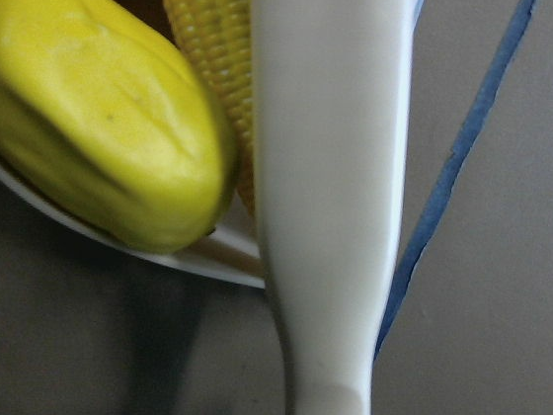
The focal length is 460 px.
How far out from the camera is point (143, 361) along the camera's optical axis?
0.713ft

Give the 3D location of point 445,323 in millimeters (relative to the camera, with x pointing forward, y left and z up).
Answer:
(229, -85, -59)

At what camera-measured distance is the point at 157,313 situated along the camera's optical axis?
214mm

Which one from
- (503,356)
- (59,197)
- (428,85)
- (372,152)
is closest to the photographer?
(372,152)

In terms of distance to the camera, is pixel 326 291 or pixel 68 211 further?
pixel 68 211

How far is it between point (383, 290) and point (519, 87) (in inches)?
5.94

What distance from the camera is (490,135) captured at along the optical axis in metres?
0.215

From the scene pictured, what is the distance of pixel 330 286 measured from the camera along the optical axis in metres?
0.112

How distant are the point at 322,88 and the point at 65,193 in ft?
0.270

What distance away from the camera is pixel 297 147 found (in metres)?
0.110

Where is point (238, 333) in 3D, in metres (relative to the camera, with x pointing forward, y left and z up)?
(0.219, 0.018, -0.061)

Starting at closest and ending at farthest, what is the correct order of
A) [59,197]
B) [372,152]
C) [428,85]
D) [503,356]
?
[372,152] → [59,197] → [428,85] → [503,356]

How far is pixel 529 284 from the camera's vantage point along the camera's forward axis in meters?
0.230

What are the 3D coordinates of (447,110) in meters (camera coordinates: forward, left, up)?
(0.210, -0.079, 0.045)

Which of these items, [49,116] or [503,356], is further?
[503,356]

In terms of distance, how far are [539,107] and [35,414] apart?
28.0 centimetres

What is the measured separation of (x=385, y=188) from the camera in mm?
111

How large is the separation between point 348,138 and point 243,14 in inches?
2.23

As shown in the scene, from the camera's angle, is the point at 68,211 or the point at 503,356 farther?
the point at 503,356

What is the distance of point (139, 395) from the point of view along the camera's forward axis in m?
0.220

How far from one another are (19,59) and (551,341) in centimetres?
26.4

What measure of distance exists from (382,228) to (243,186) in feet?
0.182

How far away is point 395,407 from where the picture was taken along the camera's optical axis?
235 millimetres
